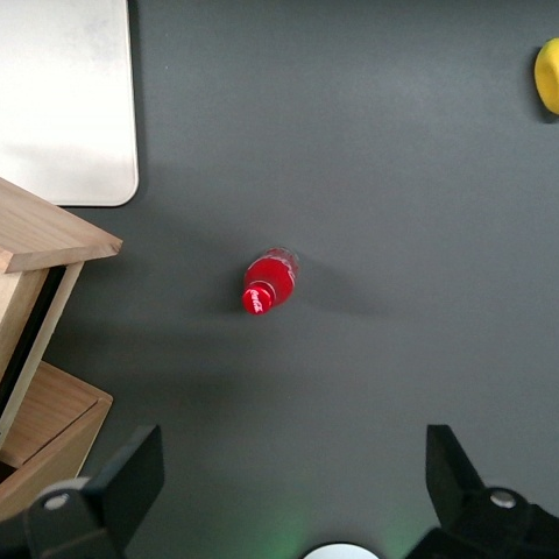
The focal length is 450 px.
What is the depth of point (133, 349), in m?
0.612
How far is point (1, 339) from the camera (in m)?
0.319
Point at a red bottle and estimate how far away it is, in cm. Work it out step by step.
Location: (271, 274)
Opposite edges: (245, 279), (294, 283)
Apparent size = √((294 − 245)² + (283 − 279)²) = 49 px
True size ≈ 5.6 cm
Distance from the camera = focal length × true size ÷ apparent size = 450 × 5.6 ÷ 49 = 51.4 cm
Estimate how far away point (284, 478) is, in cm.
64.7
